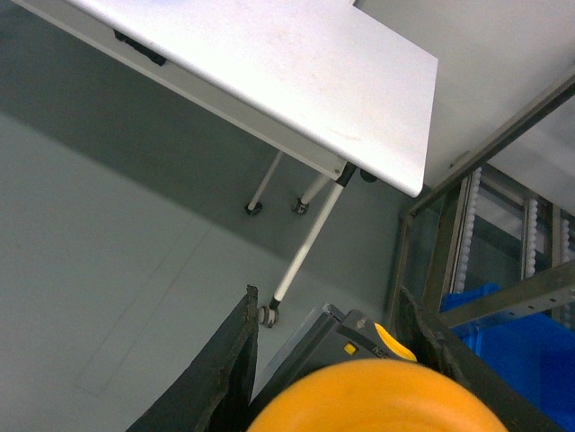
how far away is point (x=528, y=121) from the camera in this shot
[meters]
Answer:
about 1.089 m
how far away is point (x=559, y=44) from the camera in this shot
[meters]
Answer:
about 1.074 m
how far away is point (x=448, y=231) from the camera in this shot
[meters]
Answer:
about 1.254 m
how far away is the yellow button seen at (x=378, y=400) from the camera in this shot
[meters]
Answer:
about 0.062 m
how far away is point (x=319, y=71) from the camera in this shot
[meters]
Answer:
about 0.665 m
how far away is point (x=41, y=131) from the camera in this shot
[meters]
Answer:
about 1.178 m
